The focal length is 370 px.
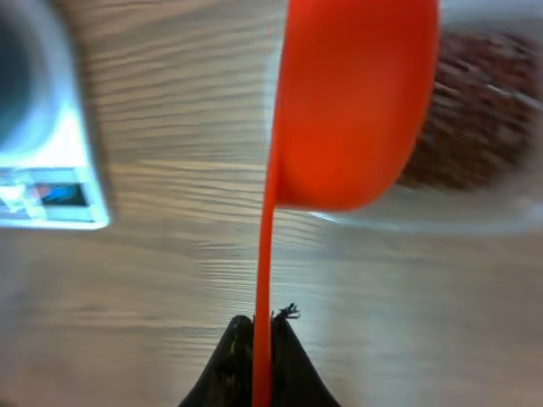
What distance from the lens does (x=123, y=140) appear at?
1.047 feet

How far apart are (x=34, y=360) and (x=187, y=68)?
0.417 metres

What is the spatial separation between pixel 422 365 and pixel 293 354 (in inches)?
11.51

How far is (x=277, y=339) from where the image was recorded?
0.077 m

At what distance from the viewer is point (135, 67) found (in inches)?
11.58

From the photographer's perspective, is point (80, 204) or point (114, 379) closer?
point (80, 204)

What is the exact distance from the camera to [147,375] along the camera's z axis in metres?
0.408

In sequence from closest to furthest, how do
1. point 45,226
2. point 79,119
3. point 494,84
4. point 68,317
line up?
1. point 494,84
2. point 79,119
3. point 45,226
4. point 68,317

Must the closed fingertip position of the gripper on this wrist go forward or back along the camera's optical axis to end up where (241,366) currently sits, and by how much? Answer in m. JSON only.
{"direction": "back", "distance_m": 0.028}

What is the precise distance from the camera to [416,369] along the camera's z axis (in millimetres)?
315

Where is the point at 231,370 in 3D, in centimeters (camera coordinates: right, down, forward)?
(-0.7, 3.0, 6.5)

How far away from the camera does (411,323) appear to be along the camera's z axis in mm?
303

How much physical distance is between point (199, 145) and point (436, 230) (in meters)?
0.196

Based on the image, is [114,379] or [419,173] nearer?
[419,173]

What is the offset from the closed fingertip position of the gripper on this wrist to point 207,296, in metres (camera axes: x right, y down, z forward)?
(-0.060, 0.055, 0.255)

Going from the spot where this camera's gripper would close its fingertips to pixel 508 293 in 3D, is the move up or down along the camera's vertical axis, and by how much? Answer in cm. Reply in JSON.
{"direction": "down", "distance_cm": 3.3}

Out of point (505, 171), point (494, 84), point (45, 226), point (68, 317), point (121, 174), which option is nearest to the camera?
point (494, 84)

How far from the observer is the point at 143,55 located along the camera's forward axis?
0.950ft

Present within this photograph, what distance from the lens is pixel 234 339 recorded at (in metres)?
0.077

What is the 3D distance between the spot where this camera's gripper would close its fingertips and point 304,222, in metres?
0.207

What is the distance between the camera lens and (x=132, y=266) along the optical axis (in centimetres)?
36.3

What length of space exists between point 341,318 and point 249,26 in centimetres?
24.6

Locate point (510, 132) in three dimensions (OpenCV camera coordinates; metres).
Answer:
(0.150, -0.044, 0.229)

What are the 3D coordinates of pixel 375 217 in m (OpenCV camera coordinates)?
(0.079, 0.011, 0.282)

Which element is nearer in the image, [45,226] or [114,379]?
[45,226]

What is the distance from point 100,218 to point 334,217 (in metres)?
0.211

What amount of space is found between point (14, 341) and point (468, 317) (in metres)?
0.513
